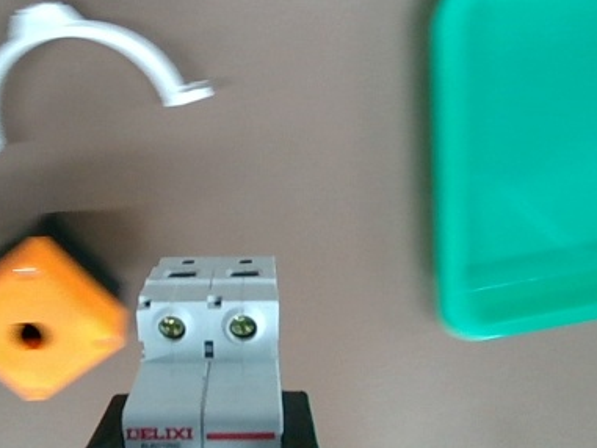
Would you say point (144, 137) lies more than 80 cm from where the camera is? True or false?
false
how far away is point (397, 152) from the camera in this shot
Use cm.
40.4
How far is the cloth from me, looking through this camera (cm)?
not in frame
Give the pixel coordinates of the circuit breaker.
(207, 403)
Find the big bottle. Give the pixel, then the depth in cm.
big bottle not visible
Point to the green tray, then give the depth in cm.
(591, 138), 42.2 cm
